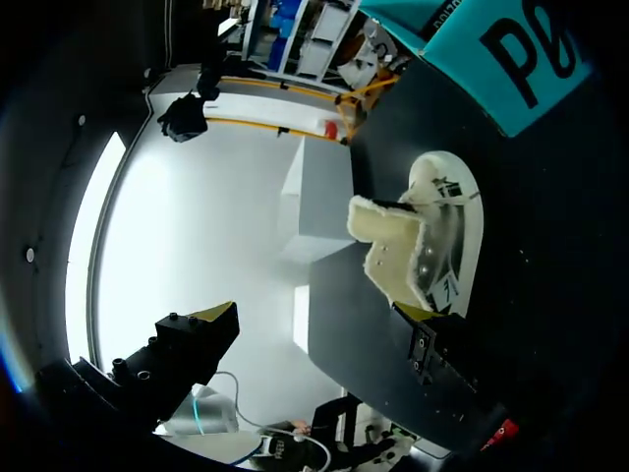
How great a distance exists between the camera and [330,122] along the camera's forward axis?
2056 millimetres

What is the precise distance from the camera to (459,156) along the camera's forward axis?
217mm

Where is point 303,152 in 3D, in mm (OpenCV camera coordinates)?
(-33, -212, 518)

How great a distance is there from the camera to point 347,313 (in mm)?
476

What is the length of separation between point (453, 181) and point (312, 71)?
221.1 cm

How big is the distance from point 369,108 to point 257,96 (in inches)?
45.86

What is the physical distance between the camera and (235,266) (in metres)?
1.518

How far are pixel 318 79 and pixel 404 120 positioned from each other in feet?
6.750

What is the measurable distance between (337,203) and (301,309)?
105.9 cm

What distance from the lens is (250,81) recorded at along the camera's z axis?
4.914 feet

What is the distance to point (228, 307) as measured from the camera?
0.102 metres

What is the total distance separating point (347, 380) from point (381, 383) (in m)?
0.149

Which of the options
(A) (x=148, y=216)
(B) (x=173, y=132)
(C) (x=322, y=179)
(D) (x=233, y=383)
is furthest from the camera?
(A) (x=148, y=216)

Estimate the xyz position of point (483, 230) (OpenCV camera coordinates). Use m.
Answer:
(0.191, -0.003, 0.182)

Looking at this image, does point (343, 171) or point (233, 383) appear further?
point (233, 383)

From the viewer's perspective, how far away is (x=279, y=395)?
4.338 ft

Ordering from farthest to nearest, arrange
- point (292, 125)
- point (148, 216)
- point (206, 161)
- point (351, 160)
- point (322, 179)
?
point (292, 125), point (206, 161), point (148, 216), point (351, 160), point (322, 179)

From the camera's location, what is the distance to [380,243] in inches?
9.36

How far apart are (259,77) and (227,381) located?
8.819ft

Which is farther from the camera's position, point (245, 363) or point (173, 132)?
point (245, 363)

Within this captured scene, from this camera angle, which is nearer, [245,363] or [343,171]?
[343,171]

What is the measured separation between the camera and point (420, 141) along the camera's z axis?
0.963ft

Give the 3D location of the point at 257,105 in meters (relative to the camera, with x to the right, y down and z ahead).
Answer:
(-0.615, -1.359, 1.852)
